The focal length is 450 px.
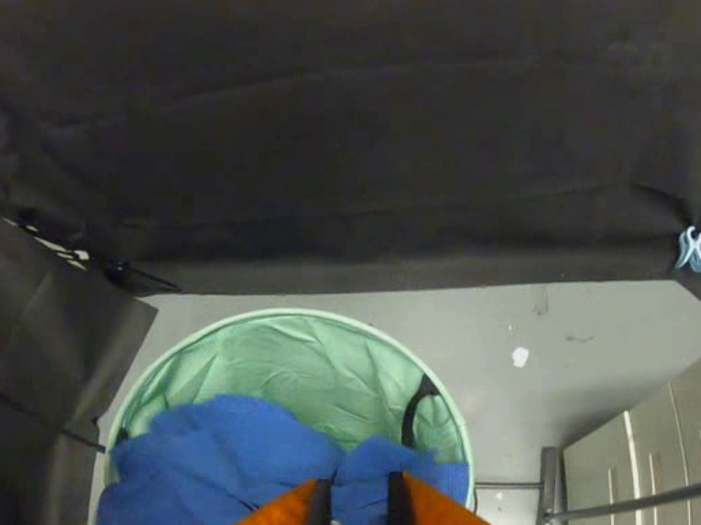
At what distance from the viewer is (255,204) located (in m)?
0.854

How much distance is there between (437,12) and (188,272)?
2.785ft

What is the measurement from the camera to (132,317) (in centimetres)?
110.7

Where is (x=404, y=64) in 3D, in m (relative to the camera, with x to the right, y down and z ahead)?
(0.083, -0.348, 0.607)

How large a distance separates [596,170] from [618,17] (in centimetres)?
36.5

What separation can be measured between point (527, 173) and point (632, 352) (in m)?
0.553

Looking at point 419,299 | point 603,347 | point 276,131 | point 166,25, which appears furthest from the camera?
point 419,299

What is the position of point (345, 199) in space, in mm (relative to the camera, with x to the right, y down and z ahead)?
(-10, -140, 841)

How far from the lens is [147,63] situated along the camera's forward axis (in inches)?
22.52

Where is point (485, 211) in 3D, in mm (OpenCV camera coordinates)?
(274, -122, 858)

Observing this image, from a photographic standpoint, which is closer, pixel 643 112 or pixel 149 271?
pixel 643 112

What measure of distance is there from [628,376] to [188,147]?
1.074m

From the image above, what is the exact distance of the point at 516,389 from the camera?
0.874 meters

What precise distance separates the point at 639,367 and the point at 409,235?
0.652m

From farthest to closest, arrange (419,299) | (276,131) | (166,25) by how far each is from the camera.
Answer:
(419,299), (276,131), (166,25)

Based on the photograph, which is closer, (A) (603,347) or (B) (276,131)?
(B) (276,131)

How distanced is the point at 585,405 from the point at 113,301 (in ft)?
3.934

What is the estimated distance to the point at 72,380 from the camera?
98.0 cm

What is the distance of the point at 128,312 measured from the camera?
1092mm

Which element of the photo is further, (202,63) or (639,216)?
(639,216)

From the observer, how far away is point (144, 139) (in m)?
0.704

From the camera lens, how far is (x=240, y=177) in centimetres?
79.3

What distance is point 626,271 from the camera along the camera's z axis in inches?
38.78
